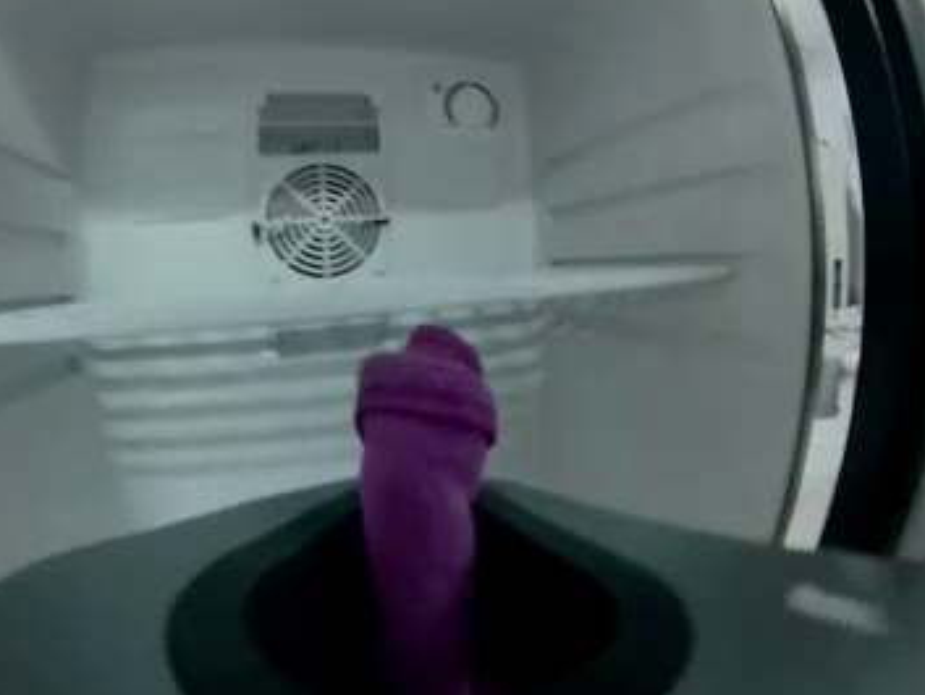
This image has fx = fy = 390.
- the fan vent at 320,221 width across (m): 0.079
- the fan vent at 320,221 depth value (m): 0.256
